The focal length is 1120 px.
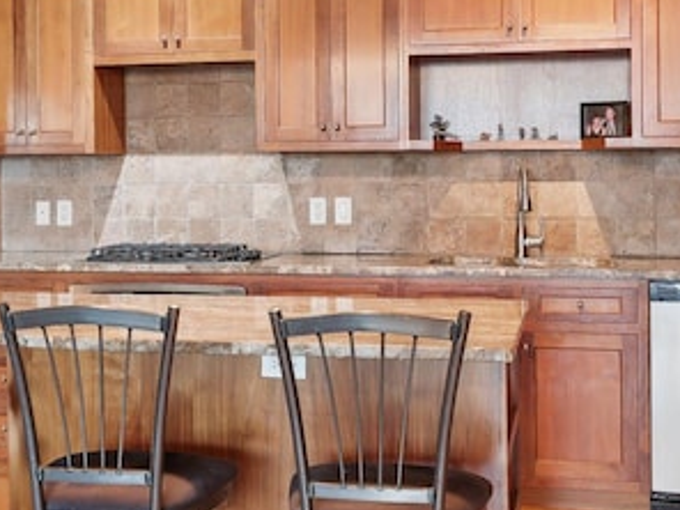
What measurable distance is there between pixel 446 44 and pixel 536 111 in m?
0.64

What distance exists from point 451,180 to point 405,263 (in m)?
0.61

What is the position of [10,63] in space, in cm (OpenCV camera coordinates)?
(-155, -90, 514)

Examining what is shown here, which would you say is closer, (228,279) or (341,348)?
(341,348)

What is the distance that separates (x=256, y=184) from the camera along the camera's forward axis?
540 centimetres

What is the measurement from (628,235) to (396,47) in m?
1.32

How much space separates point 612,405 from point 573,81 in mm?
1536

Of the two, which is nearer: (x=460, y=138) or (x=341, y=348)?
(x=341, y=348)

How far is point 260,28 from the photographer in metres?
4.94

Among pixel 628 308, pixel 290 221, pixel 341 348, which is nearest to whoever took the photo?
pixel 341 348

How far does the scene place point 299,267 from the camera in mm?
4684

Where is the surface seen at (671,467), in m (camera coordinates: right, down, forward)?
(1.23, 0.79, 4.37)

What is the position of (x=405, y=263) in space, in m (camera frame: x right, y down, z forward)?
(0.27, 0.03, 4.81)

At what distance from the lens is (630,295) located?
437cm

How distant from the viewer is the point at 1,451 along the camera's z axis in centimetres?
481

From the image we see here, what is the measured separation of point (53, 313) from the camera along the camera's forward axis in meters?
2.42

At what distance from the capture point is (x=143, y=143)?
5.49 meters

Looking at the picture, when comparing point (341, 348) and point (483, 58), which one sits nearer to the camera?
point (341, 348)

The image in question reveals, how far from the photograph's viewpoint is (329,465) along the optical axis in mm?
2687

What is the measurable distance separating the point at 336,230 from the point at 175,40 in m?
1.17

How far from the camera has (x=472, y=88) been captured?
5217mm

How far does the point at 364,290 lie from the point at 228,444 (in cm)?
178

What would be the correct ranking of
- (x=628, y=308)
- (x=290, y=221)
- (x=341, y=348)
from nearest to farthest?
(x=341, y=348), (x=628, y=308), (x=290, y=221)
